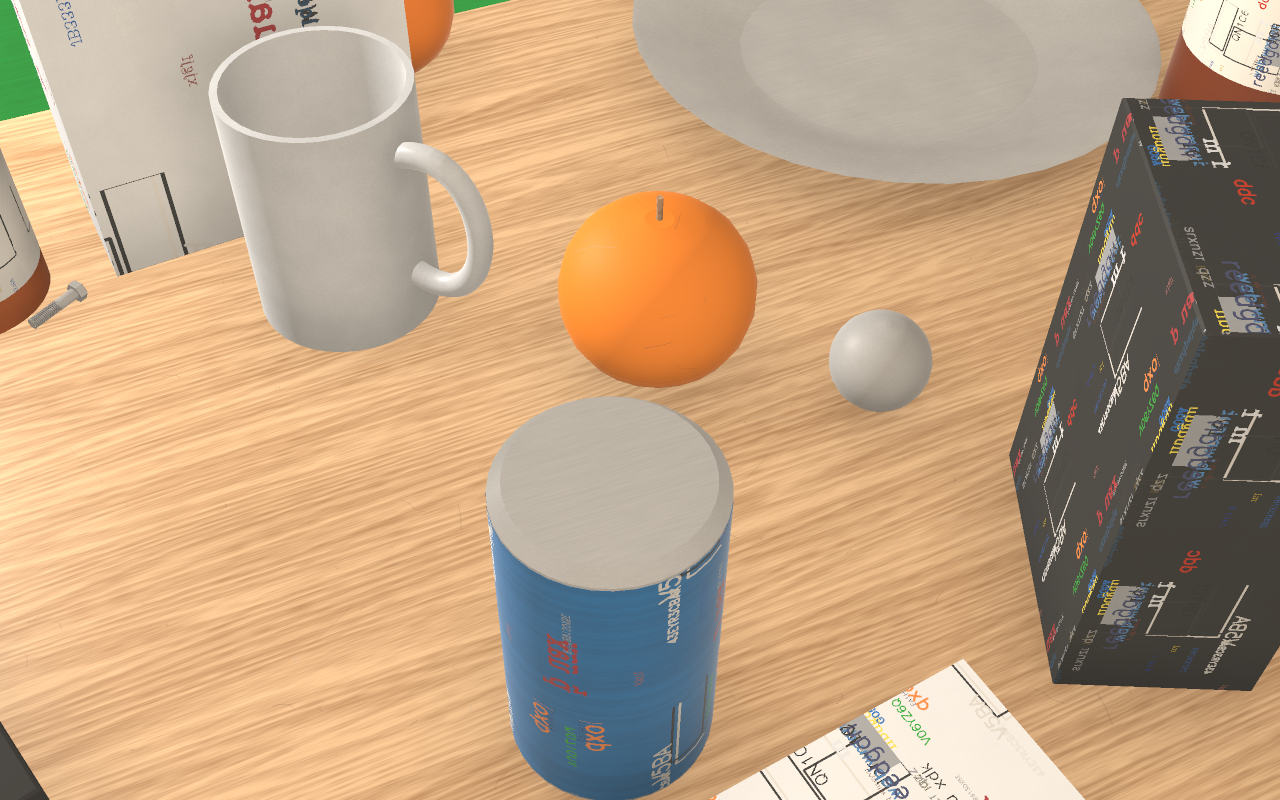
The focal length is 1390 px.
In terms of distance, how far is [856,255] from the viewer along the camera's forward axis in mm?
613

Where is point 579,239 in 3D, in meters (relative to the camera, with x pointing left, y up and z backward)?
(0.023, 0.061, -0.527)

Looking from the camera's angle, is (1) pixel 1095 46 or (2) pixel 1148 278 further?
(1) pixel 1095 46

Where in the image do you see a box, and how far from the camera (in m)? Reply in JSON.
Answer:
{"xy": [1163, 410], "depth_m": 0.371}

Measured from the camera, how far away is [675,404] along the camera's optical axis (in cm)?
55.1

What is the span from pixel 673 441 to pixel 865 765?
0.401 feet

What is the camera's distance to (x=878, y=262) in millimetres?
610

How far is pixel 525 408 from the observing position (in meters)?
0.549

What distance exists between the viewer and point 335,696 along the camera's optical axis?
460 millimetres

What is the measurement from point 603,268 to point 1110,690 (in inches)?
9.04

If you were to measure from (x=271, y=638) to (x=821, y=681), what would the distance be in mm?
188

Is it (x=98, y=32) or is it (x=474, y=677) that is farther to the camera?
(x=98, y=32)

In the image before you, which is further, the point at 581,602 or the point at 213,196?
the point at 213,196

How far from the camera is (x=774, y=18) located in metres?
0.736

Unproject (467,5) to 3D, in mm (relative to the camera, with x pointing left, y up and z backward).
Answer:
(127, 291, -1025)

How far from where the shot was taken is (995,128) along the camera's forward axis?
66.9 centimetres

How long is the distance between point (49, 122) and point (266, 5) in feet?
0.615

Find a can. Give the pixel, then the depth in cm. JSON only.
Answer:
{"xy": [610, 591], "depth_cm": 34.8}

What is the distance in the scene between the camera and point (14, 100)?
0.923 m
